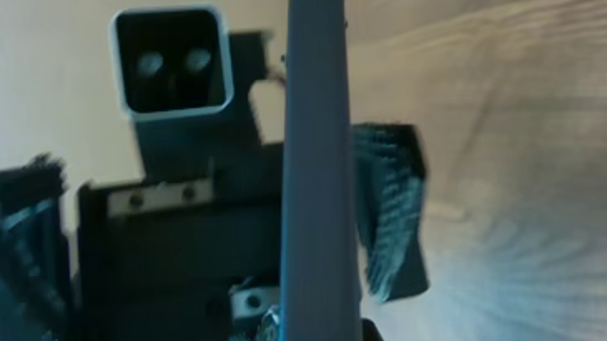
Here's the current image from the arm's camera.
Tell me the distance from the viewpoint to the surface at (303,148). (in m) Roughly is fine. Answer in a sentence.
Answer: The camera is separated from the surface at (303,148) by 0.08 m.
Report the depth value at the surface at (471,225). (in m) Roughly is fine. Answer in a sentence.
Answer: The distance from the camera to the surface at (471,225) is 0.46 m.
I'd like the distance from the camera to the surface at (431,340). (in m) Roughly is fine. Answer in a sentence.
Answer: The surface at (431,340) has a depth from the camera of 0.55 m.
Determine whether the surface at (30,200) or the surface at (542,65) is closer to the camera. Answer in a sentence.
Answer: Of the surface at (30,200) and the surface at (542,65), the camera is closer to the surface at (30,200).
